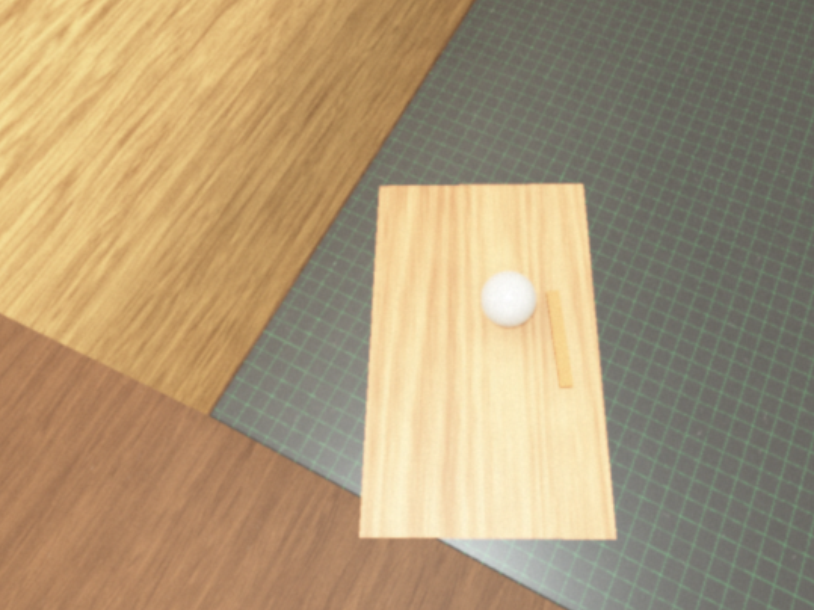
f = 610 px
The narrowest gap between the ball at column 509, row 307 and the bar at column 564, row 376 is 20 mm.
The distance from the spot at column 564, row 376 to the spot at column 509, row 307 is 91 mm.
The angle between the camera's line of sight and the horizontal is 68°.
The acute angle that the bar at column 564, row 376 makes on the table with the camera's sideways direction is 87°.
